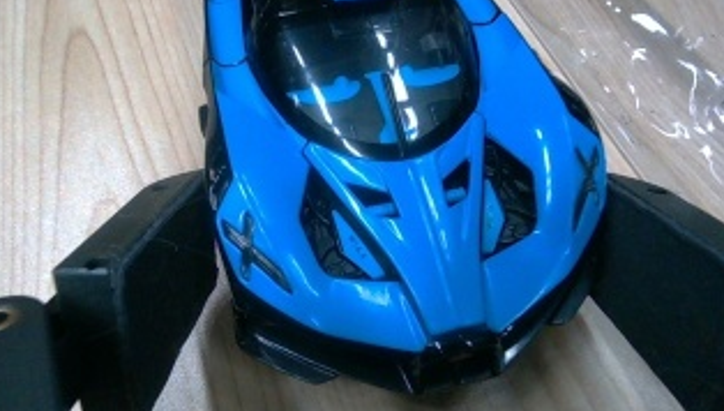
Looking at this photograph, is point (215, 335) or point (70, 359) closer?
point (70, 359)

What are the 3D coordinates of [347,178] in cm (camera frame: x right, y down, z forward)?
(-0.2, -0.4, 7.3)

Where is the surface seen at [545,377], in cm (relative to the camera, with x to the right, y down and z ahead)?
(3.6, 3.4, 10.2)

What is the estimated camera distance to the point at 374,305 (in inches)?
2.74

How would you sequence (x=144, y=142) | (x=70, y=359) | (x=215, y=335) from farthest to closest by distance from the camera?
(x=144, y=142)
(x=215, y=335)
(x=70, y=359)

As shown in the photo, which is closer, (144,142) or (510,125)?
(510,125)

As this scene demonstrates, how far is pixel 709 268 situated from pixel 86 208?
0.392ft

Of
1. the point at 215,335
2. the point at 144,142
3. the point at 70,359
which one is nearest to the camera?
the point at 70,359

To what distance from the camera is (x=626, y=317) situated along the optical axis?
82mm

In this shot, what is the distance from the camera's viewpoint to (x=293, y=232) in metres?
0.07

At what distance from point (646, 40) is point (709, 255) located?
10.3cm

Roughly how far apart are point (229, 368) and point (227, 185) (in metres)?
0.04

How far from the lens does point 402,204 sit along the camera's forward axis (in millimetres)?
72

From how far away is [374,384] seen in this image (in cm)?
7.2

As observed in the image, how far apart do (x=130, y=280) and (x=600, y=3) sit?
15.2 centimetres

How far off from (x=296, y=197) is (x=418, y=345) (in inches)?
1.05

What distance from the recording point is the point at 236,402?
0.10 meters

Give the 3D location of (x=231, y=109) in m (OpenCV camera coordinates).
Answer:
(-0.021, -0.015, 0.078)

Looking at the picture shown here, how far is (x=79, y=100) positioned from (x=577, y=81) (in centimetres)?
13.4

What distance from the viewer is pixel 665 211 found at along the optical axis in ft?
0.24

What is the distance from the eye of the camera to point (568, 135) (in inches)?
3.17

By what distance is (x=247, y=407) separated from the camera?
0.320 ft

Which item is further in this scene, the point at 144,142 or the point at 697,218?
the point at 144,142
